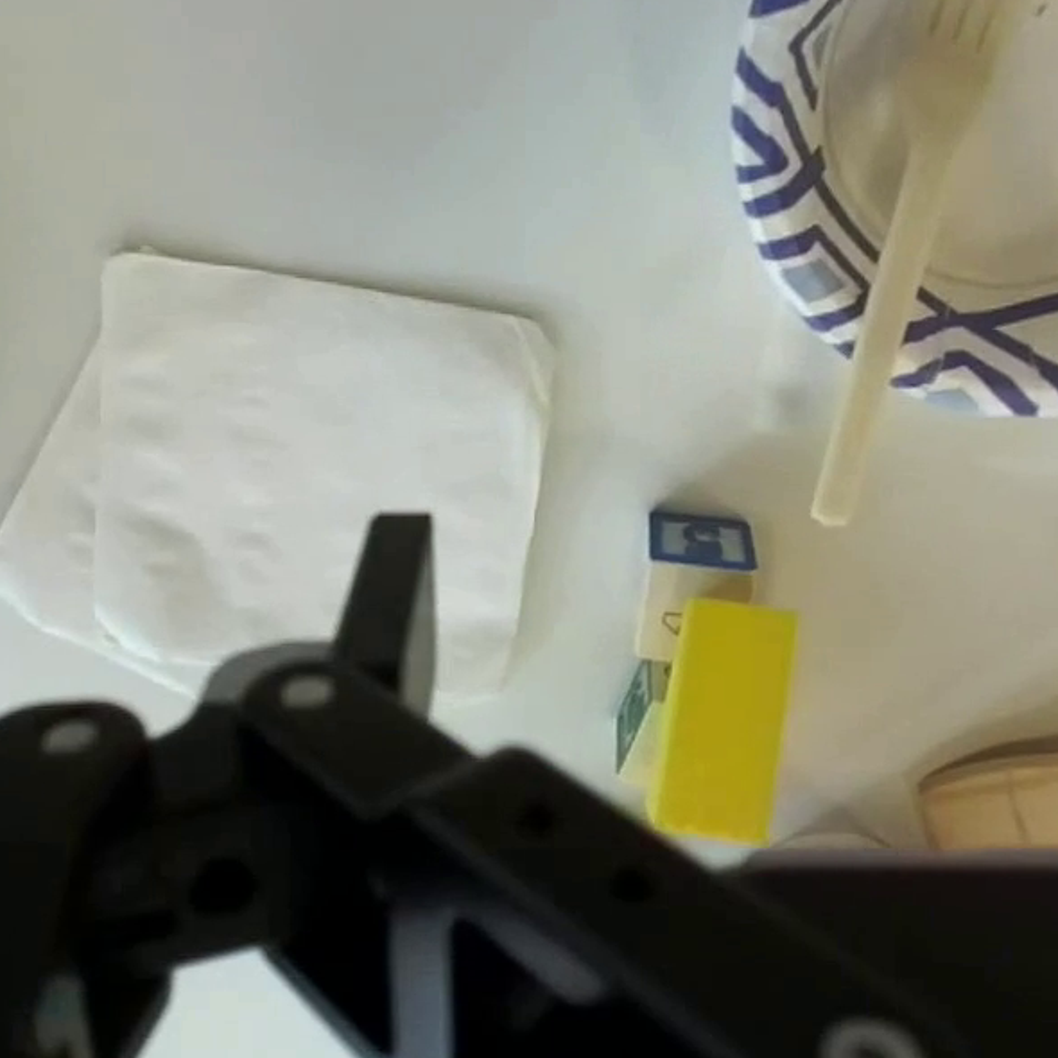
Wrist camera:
Planning a pinch grasp: is the yellow block narrower than the 60mm finger gap? Return JSON. Answer: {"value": true}
How much does the yellow block measure along its longest side in mm? Return JSON. Answer: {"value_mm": 63}
